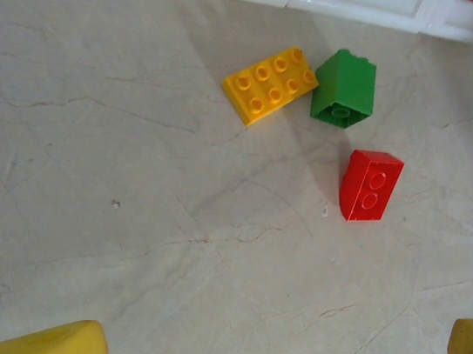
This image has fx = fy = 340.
Question: Suppose the yellow brick at 271,84 is dragged straight away from the red brick at 370,184. Which way does it move in the camera's view, right or left?
Answer: left

Question: With the gripper at the image centre, which of its sides is more likely to bump the red brick at 370,184, left or right?
Answer: right

Question: With y pointing up, when moving the mouse from the red brick at 370,184 to the yellow brick at 271,84, is the vertical offset positive or negative?
Answer: positive

Question: Is the yellow brick at 271,84 the wrong answer to 'which is more to the left in this image, the yellow brick at 271,84 or the green brick at 344,86?'
Answer: no

